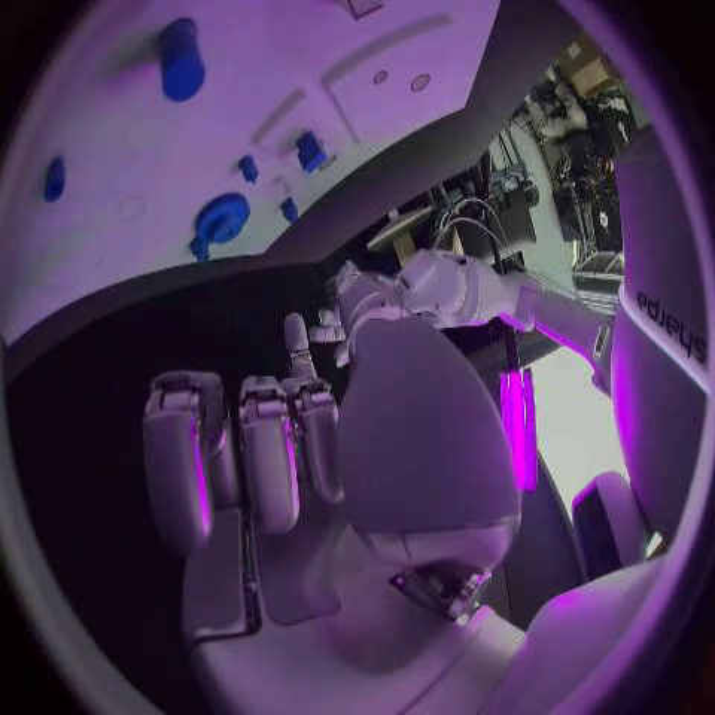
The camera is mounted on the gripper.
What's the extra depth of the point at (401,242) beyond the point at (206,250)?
1705 mm, approximately.
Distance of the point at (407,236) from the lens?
Roughly 1847 mm from the viewpoint.
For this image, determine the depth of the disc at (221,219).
158 mm from the camera.
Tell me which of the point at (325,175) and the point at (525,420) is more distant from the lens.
That would be the point at (525,420).
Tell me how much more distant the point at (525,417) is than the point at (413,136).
My estimate is 315 mm.
